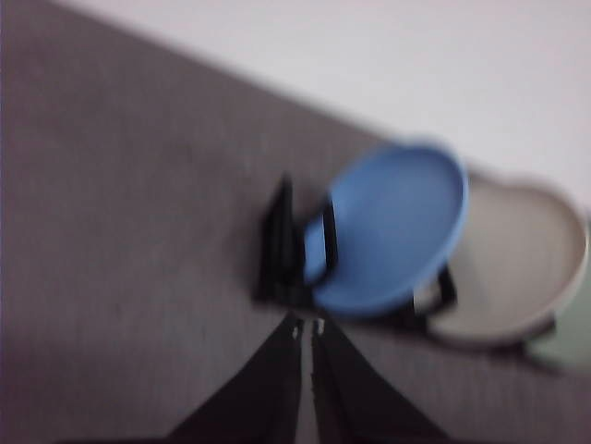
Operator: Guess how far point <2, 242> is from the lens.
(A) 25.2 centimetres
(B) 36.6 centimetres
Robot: B
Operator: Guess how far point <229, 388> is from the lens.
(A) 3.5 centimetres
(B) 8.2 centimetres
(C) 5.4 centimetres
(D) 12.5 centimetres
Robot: B
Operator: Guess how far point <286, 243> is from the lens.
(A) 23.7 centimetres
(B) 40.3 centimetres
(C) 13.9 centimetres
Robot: B
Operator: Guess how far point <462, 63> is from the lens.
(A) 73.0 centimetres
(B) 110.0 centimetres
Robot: A
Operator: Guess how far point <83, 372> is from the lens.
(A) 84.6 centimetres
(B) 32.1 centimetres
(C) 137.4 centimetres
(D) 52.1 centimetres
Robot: B
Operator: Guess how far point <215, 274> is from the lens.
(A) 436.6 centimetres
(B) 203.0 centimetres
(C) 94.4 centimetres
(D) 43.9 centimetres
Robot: D
